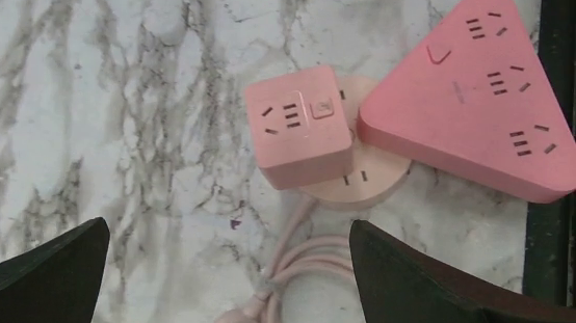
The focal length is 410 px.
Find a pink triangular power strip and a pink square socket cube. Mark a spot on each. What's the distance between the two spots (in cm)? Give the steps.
Pink triangular power strip: pixel (468, 106), depth ≈ 25.6 cm
Pink square socket cube: pixel (299, 127), depth ≈ 24.9 cm
Gap across the image ≈ 10.9 cm
Depth gap = 25.6 − 24.9 = 0.7 cm
Distance = √(gap across the image² + depth gap²) = √(10.9² + 0.7²) = 10.9 cm
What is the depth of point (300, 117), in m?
0.250
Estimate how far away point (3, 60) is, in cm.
45.9
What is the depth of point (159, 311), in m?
0.334
